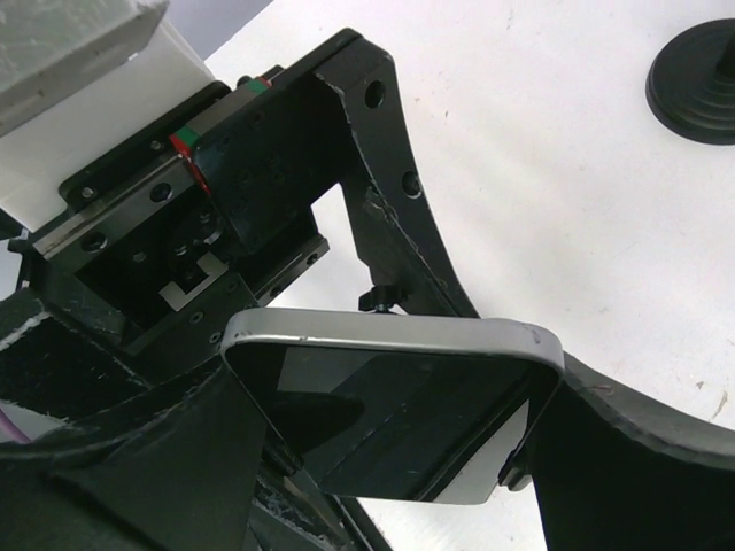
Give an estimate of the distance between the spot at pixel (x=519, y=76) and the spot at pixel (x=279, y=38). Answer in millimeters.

298

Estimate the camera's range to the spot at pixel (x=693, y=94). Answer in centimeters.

37.6

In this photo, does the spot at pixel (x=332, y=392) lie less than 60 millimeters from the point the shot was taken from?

no

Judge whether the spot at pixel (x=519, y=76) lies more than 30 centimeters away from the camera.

yes

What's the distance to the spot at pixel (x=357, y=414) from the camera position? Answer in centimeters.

11.2

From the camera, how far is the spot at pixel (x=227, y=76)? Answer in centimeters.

59.8

